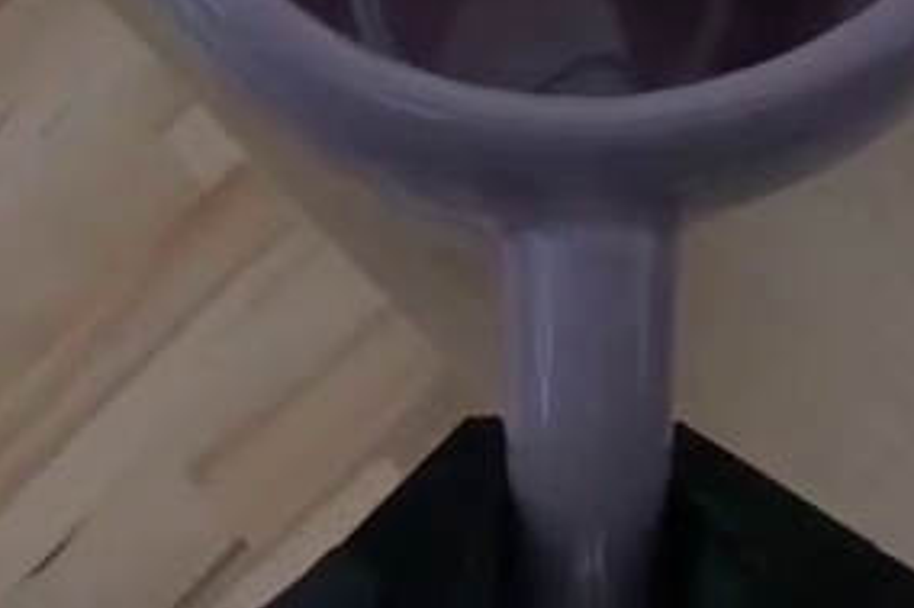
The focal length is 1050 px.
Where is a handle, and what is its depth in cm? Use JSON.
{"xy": [587, 265], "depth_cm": 8.4}
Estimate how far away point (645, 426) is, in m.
0.09
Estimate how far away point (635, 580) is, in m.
0.09
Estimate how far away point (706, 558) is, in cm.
8.2
